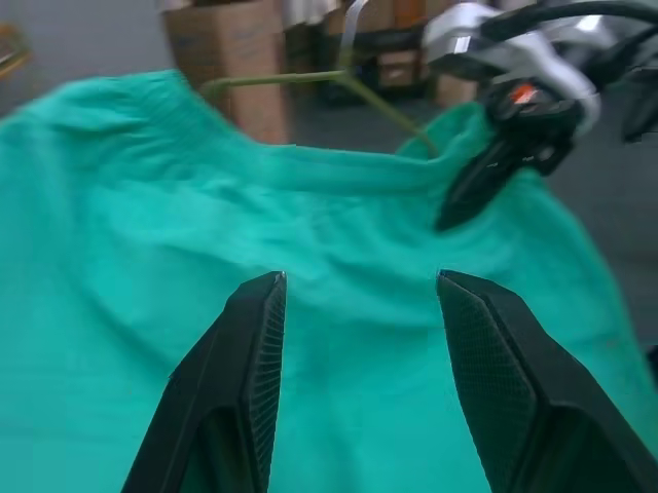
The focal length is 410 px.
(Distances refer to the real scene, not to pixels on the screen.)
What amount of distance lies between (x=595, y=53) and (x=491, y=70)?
6.9 centimetres

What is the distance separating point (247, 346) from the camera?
7.1 centimetres

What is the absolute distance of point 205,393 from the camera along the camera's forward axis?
0.209 feet

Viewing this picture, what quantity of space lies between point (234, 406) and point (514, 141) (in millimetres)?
241

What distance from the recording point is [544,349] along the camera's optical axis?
2.66 inches

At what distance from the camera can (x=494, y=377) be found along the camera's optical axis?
0.073 m

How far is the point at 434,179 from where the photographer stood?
0.270m

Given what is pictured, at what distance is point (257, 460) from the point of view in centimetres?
6.8

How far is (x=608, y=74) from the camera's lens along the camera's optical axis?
25.6 cm

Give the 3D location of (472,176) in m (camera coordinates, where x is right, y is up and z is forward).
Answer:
(0.089, 0.046, 0.253)

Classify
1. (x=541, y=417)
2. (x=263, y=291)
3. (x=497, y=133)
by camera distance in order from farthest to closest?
(x=497, y=133) → (x=263, y=291) → (x=541, y=417)

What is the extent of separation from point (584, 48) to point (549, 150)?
67mm

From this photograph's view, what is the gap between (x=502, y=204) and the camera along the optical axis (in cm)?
26.7

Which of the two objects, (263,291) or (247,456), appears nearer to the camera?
(247,456)

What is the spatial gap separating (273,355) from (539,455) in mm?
49

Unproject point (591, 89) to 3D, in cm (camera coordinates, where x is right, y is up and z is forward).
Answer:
(16.5, 10.1, 25.3)

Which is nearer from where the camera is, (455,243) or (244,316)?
(244,316)

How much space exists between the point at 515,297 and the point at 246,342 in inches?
2.09

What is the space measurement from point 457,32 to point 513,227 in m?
0.126

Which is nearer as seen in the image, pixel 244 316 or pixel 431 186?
pixel 244 316

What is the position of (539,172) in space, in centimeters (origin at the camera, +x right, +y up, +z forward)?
(13.3, 5.0, 25.6)

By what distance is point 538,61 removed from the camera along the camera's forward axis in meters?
0.232

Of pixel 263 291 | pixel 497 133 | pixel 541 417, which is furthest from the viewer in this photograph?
pixel 497 133
